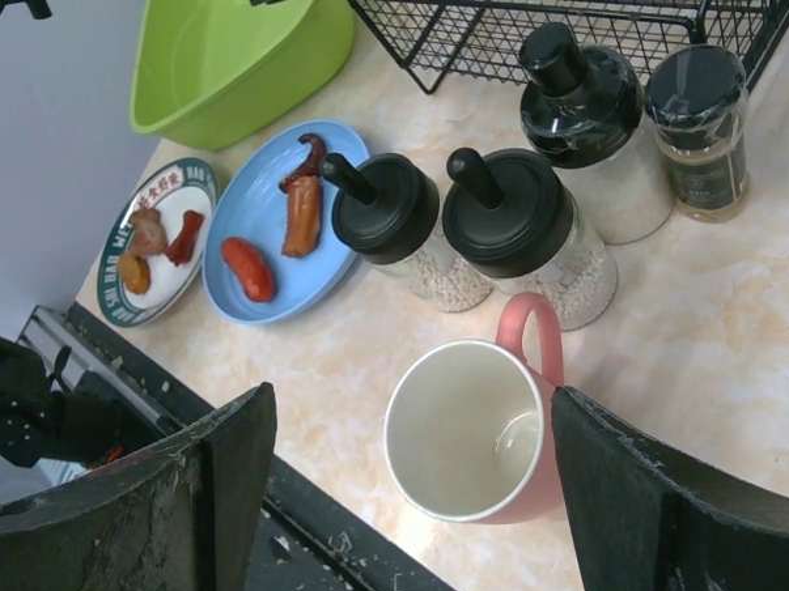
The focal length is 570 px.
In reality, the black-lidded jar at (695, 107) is four centimetres wide.
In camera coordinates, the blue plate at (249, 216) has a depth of fifty-five centimetres.
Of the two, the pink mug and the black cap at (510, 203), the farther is the pink mug.
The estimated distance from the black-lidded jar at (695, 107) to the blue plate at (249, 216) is forty-three centimetres.
